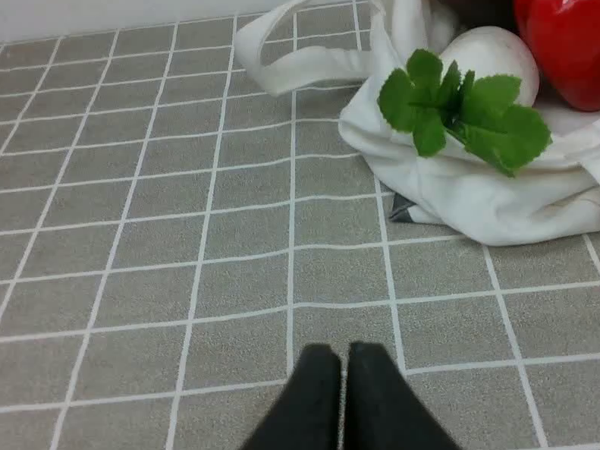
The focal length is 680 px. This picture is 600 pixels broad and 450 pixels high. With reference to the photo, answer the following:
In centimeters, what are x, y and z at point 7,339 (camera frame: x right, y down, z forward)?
(-13.7, 5.4, 33.0)

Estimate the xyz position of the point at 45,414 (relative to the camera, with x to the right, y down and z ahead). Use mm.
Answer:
(-107, 80, 294)

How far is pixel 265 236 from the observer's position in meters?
0.36

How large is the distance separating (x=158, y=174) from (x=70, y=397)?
0.512ft

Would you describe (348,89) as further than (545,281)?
Yes

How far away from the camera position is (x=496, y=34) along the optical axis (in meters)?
0.37

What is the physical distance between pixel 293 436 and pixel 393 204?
0.28m

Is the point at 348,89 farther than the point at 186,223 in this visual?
Yes

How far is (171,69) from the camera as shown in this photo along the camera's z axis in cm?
51.2

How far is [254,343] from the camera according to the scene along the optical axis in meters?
0.31

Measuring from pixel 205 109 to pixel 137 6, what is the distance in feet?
0.51

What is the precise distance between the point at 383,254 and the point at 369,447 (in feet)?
0.83

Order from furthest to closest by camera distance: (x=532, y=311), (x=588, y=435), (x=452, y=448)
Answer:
(x=532, y=311), (x=588, y=435), (x=452, y=448)

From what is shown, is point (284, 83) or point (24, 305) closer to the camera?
point (24, 305)

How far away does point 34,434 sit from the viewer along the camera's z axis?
0.29 m

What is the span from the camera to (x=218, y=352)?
0.31m

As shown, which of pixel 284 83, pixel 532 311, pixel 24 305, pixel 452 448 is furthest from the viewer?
pixel 284 83

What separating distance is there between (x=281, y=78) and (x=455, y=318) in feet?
0.61

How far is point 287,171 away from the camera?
0.40 m

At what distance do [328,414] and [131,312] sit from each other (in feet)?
0.84

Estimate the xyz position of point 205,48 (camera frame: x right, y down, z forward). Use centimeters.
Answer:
(-7.2, -13.6, 53.0)

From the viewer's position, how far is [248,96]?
46.7 cm

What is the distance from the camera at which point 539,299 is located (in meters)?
0.30
